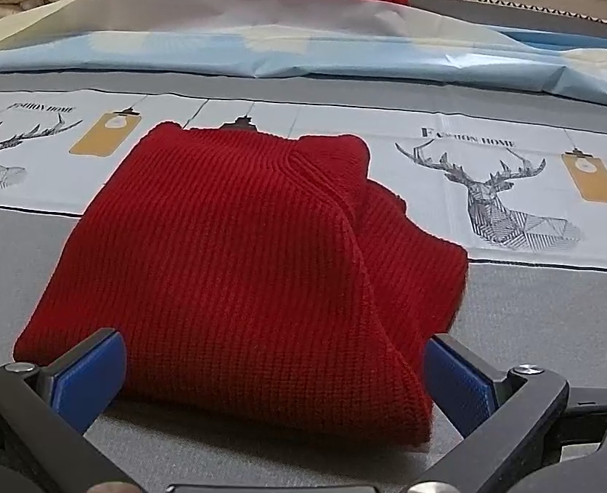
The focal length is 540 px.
Q: depth check: the surface at (382, 34) beyond the surface at (523, 139)?
A: Yes
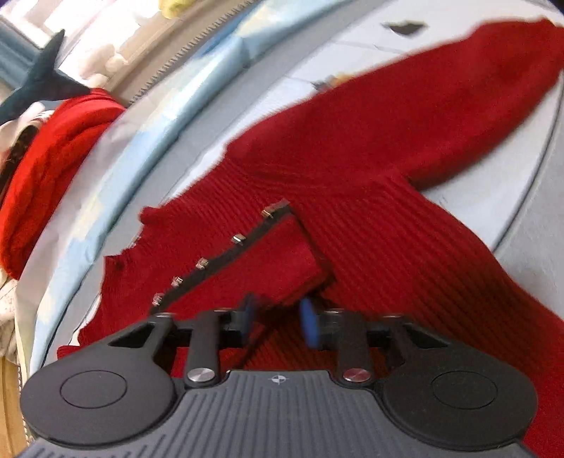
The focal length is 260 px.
Q: depth check: the surface at (351, 435) beyond the surface at (114, 339)?
A: No
